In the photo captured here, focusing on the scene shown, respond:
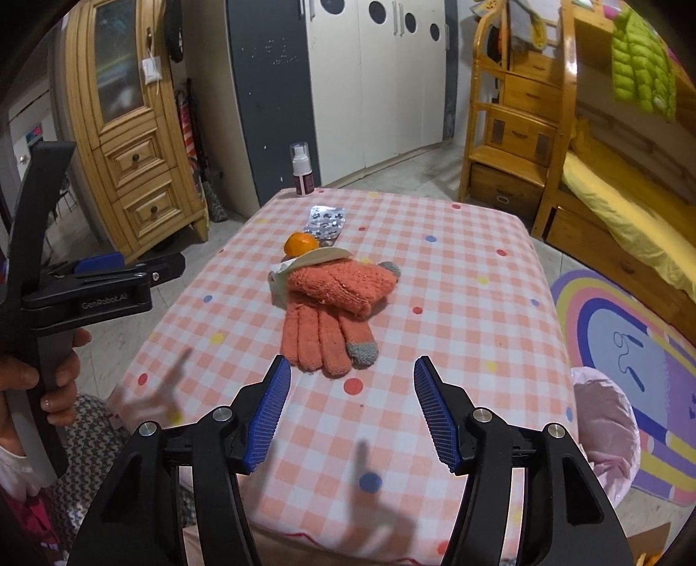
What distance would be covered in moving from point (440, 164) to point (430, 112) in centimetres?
49.7

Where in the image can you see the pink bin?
(605, 418)

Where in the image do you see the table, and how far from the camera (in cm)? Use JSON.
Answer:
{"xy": [457, 278], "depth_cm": 28.2}

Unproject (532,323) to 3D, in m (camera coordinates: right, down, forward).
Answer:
(0.187, 0.028, 0.230)

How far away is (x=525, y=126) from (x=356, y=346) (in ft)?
5.134

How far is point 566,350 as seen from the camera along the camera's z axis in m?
0.221

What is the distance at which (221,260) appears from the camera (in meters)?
0.332

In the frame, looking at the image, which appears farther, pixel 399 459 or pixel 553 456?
pixel 399 459

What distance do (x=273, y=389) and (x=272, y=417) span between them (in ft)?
0.035

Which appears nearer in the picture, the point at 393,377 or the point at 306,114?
the point at 393,377

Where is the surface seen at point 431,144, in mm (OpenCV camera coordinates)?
(685, -1299, 1965)

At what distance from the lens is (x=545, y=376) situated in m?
0.188

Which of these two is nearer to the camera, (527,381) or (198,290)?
(527,381)

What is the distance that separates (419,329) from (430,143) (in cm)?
226.6

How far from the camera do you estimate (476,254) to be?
311 mm

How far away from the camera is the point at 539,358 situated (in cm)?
20.1

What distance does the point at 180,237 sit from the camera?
1.222 metres

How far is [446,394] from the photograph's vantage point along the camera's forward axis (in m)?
0.085

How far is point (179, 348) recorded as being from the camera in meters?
0.232
